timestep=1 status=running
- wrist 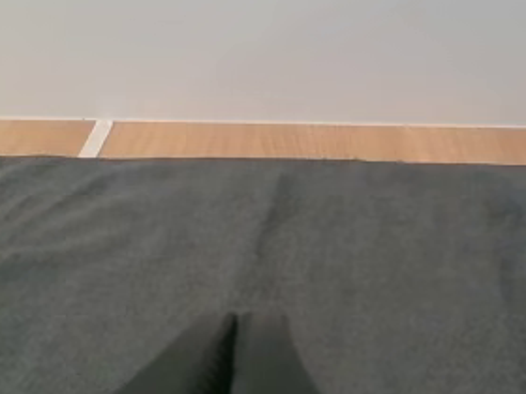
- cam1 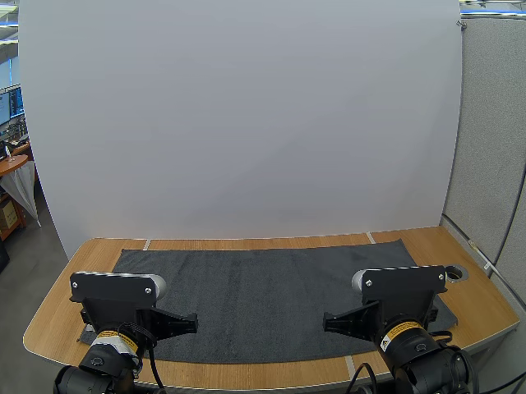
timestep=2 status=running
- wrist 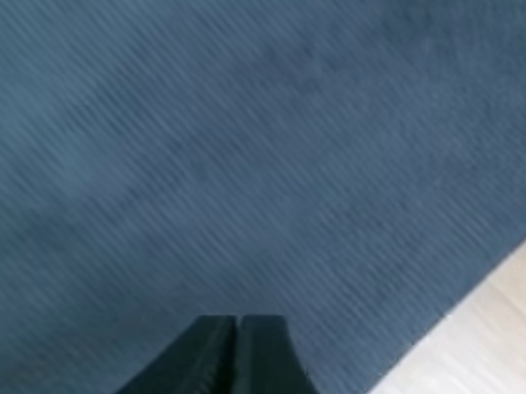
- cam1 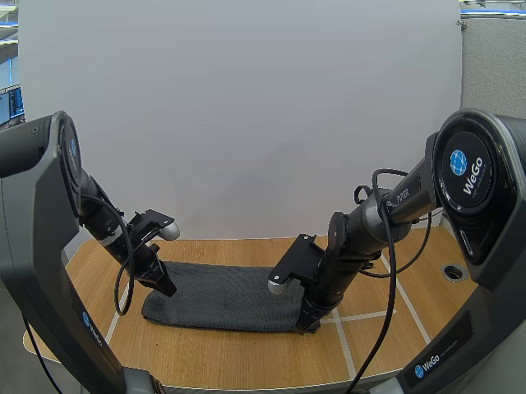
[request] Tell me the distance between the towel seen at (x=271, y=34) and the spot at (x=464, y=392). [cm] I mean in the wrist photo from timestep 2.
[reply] I'd say 10.7 cm.
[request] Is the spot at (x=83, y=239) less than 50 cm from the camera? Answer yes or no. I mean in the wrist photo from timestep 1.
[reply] Yes.
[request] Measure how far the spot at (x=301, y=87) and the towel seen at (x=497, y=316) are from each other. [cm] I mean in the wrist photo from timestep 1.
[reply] The distance is about 21.7 cm.
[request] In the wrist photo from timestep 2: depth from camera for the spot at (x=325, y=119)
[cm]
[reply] Its depth is about 19.1 cm.
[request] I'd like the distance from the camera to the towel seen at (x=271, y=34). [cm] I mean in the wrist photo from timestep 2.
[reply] Depth: 19.1 cm.
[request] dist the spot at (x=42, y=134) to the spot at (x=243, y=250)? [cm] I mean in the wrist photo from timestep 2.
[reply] roughly 5.7 cm
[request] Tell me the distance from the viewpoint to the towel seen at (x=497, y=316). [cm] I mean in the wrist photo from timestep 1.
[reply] The depth is 32.2 cm.
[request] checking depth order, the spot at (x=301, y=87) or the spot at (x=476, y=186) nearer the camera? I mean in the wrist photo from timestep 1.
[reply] Should be the spot at (x=476, y=186).
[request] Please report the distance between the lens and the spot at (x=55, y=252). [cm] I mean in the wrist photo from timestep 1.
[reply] 37.5 cm, roughly.
